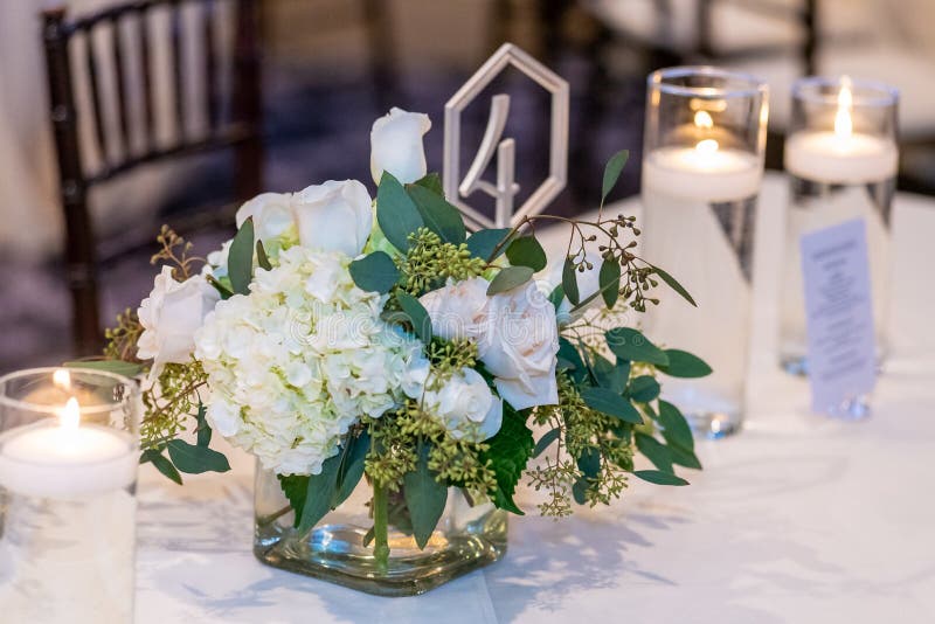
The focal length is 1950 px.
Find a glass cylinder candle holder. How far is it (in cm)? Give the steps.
Location: (705, 228)
Edge pixels: (701, 67), (708, 435)
Span in the image = sqrt((708 - 701)**2 + (435 - 67)**2) = 368 px
Real span ~ 26.0 cm
Depth = focal length * real span / span in the image = 1950 * 26.0 / 368 = 137.8 cm
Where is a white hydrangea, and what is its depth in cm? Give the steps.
Location: (303, 361)
Edge pixels: (221, 434), (385, 296)
Span in the image = sqrt((385 - 221)**2 + (434 - 296)**2) = 214 px
Real span ~ 11.8 cm
Depth = focal length * real span / span in the image = 1950 * 11.8 / 214 = 107.5 cm
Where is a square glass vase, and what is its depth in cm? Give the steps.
Location: (354, 543)
Edge pixels: (254, 534), (504, 548)
Span in the image = sqrt((504 - 254)**2 + (548 - 534)**2) = 250 px
Real span ~ 15.0 cm
Depth = focal length * real span / span in the image = 1950 * 15.0 / 250 = 117.0 cm
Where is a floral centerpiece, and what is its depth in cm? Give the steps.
Location: (402, 371)
Edge pixels: (98, 361), (706, 371)
Span in the image = sqrt((706 - 98)**2 + (371 - 361)**2) = 608 px
Real span ~ 34.5 cm
Depth = focal length * real span / span in the image = 1950 * 34.5 / 608 = 110.6 cm
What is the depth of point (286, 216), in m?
1.125
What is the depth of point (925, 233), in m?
1.835
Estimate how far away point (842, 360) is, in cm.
143.4
